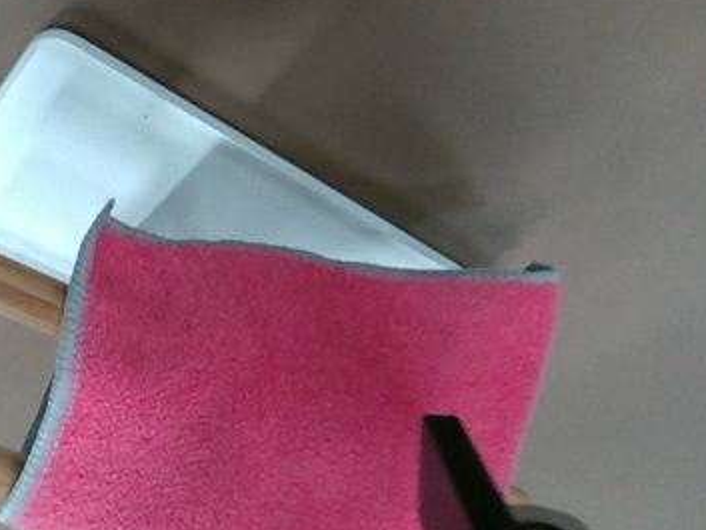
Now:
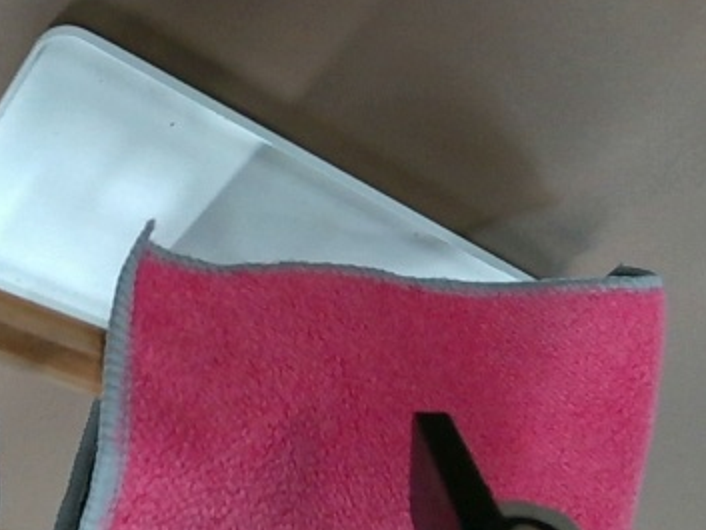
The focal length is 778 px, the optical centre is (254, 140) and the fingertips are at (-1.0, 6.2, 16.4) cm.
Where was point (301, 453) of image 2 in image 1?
[221, 393]
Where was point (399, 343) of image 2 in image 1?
[317, 313]
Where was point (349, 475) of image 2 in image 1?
[261, 415]
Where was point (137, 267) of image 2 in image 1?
[97, 236]
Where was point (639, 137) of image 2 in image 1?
[557, 150]
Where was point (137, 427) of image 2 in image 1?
[86, 361]
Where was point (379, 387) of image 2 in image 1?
[294, 347]
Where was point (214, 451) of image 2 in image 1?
[147, 385]
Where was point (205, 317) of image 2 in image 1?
[152, 280]
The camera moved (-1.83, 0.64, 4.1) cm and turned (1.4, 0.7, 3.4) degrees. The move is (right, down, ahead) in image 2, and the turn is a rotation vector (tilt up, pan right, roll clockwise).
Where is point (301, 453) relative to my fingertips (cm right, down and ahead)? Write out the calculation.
In image 1: (221, 393)
Lens distortion: small
Corrected for the turn = (221, 393) rotated by (-1.4, -0.7, -3.4) degrees = (227, 416)
Disparity in x = 227 - 301 = -74 px
Pixels from centre = 227 - 254 = -27 px
Depth = (focal length * move right - pixels from centre * move ahead) / disparity = (778 * (-1.83) - (-27) * 4.1) / (-74) = (-1423.74 - (-110.7)) / (-74) = -1313.04 / (-74) = 17.7 cm
Right of the camera = (x - centre x) * depth / focal length = (301 - 254) * 17.7 / 778 = 1.1 cm
Down from the camera = (y - centre y) * depth / focal length = (453 - 140) * 17.7 / 778 = 7.1 cm
From the fingertips = (right, down, depth) - fingertips = (1.1, 7.1, 17.7) - (-1.0, 6.2, 16.4) = (2.1, 0.9, 1.3) cm
If I closed now, would that point be between the fingertips? maybe
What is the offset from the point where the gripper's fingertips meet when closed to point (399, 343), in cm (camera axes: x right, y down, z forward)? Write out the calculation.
In image 1: (317, 313)
Lens distortion: small
Corrected for the turn = (317, 313) rotated by (-1.4, -0.7, -3.4) degrees = (319, 329)
Disparity in x = 319 - 399 = -80 px
Pixels from centre = 319 - 254 = 65 px
Depth = (focal length * move right - pixels from centre * move ahead) / disparity = (778 * (-1.83) - 65 * 4.1) / (-80) = (-1423.74 - 266.5) / (-80) = -1690.24 / (-80) = 21.1 cm
Right of the camera = (x - centre x) * depth / focal length = (399 - 254) * 21.1 / 778 = 3.9 cm
Down from the camera = (y - centre y) * depth / focal length = (343 - 140) * 21.1 / 778 = 5.5 cm
From the fingertips = (right, down, depth) - fingertips = (3.9, 5.5, 21.1) - (-1.0, 6.2, 16.4) = (4.9, -0.7, 4.7) cm
If I closed now, would that point be between the fingertips? no
